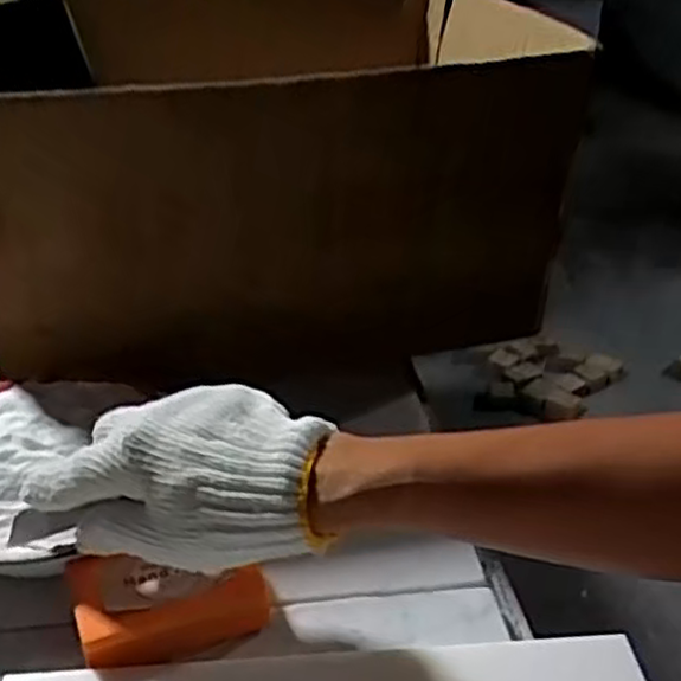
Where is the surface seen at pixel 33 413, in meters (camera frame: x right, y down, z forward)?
(-0.183, 0.047, 0.517)

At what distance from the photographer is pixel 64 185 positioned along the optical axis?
20.79 inches

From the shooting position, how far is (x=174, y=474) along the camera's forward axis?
0.358m

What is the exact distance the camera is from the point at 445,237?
25.05 inches

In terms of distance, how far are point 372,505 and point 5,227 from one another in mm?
308

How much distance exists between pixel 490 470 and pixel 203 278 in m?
0.292

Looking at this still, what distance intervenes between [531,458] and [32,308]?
347mm

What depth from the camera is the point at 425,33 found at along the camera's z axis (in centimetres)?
85.6

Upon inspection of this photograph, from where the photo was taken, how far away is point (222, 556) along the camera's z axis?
356 mm

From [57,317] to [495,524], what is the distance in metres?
0.337

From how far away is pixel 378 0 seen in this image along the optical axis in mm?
852

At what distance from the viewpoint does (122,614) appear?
0.399m

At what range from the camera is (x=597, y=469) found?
13.57 inches

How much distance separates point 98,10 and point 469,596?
1.962 ft

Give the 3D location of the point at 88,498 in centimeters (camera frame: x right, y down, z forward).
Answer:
(-11.6, 7.4, 39.1)

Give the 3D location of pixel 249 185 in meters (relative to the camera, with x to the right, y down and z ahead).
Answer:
(-0.056, -0.090, 0.562)

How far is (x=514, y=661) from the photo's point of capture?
0.396 m
